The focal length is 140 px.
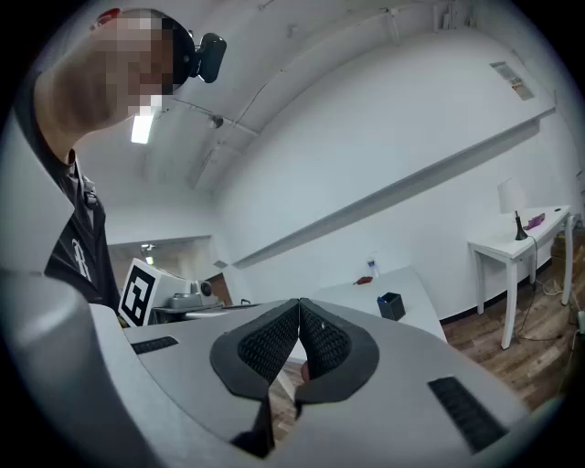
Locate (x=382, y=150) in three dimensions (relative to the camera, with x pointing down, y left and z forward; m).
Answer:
(-0.585, -0.629, 0.807)

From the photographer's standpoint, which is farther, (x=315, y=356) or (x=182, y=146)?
(x=182, y=146)

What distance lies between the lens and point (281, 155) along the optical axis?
131.3cm

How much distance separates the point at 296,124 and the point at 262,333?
1592mm

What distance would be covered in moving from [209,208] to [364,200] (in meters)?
2.31

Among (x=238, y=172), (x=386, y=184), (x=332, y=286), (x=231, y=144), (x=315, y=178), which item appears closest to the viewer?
(x=386, y=184)

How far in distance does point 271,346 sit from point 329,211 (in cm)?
108.0

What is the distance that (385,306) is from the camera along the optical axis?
483mm

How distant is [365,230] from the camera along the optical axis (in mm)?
1064

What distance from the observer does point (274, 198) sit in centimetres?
140.8

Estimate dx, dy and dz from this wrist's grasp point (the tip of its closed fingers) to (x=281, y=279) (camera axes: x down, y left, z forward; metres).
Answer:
(0.530, 0.159, 1.534)

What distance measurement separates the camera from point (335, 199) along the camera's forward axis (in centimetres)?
104.7

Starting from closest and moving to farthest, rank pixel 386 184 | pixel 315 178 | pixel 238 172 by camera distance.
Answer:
1. pixel 386 184
2. pixel 315 178
3. pixel 238 172

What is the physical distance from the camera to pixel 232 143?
1503 mm

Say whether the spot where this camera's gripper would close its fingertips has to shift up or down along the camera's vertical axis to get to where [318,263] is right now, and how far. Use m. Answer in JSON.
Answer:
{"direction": "down", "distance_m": 0.263}

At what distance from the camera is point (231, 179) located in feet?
6.09

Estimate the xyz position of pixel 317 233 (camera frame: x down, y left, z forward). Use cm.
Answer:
(1.6, -22.0, 130.8)

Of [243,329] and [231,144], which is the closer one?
[243,329]

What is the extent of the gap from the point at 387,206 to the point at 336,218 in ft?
1.41

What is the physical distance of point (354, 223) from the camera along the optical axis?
1109 millimetres

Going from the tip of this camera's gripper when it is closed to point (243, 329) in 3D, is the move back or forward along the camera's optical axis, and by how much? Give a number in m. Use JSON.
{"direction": "back", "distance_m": 0.041}

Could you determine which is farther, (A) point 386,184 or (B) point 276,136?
(B) point 276,136

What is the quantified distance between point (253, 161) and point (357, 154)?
1215 millimetres

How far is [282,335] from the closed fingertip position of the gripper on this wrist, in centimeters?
3.0

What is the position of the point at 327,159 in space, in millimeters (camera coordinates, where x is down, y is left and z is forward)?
(-600, -273, 1051)

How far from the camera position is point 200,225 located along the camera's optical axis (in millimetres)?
1931

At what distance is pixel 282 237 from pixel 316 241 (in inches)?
13.45
